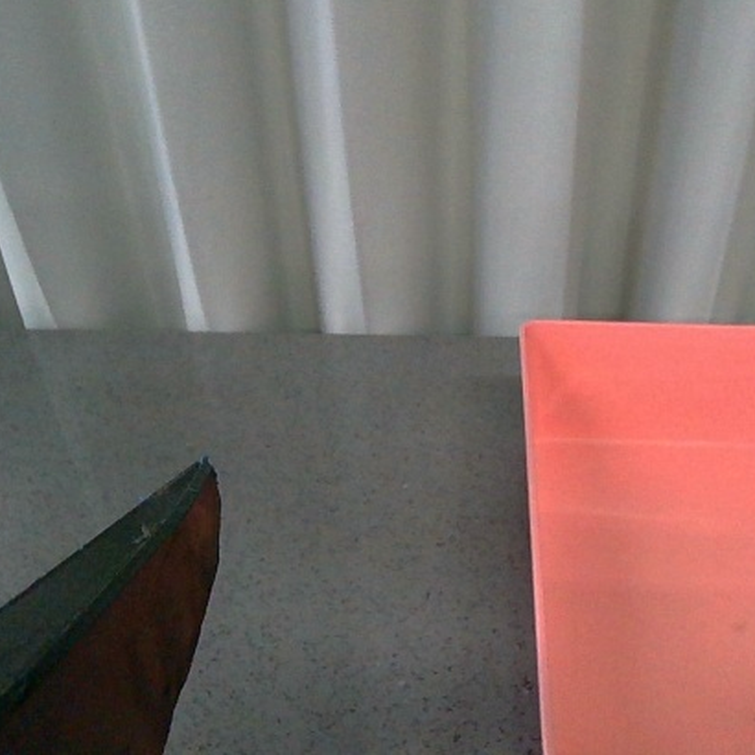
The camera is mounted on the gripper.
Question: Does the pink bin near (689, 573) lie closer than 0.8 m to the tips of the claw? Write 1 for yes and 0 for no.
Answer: 1

